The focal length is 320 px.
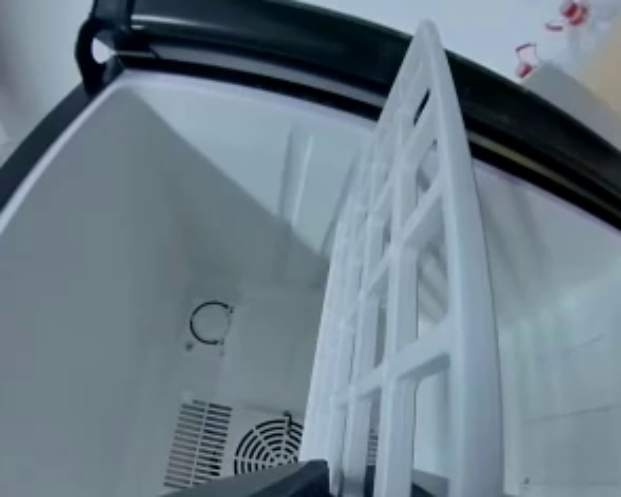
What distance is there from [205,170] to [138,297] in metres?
0.11

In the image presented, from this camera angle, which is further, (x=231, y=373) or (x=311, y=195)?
(x=231, y=373)

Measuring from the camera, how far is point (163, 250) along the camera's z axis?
25.7cm

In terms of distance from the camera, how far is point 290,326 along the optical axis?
1.042 feet

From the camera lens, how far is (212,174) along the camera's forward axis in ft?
0.72

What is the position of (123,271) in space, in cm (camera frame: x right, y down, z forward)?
(-12.7, 1.2, 20.3)

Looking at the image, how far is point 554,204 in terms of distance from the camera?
0.18 meters

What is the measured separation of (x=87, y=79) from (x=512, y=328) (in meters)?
0.42

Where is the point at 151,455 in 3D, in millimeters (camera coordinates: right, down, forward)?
(-143, 172, 226)

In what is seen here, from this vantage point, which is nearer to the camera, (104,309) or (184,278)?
(104,309)

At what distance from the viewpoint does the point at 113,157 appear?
6.93 inches

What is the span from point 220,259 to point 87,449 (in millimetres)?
193

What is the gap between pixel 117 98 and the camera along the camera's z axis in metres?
0.17

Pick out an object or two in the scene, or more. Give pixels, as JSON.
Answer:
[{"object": "shelf", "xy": [402, 299]}]

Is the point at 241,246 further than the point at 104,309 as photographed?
Yes

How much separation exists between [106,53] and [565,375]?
43.9cm

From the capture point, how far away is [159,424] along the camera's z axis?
24.3 cm

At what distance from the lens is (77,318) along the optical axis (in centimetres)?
15.7
